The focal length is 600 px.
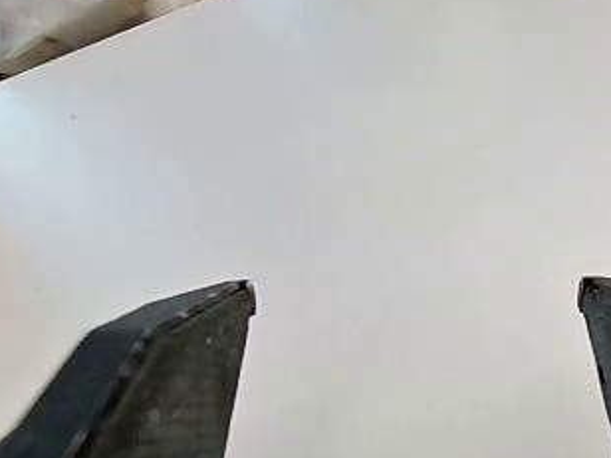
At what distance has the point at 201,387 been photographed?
0.083m

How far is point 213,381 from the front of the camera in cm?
8.8

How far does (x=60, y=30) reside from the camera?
0.427 meters

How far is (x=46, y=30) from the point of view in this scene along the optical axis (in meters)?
0.426

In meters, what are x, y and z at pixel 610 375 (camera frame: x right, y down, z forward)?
(0.046, 0.022, 0.085)

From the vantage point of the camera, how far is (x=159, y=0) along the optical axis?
43.4 centimetres

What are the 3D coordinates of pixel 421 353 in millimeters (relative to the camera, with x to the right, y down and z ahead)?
(25, 27, 129)

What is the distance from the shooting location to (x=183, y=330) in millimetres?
79

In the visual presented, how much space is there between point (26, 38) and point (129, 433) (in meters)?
0.423

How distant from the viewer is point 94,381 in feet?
0.224

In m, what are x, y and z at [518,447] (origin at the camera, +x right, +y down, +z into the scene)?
(0.038, 0.040, 0.102)

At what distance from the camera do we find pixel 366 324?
0.143 metres

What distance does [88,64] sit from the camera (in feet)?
1.282
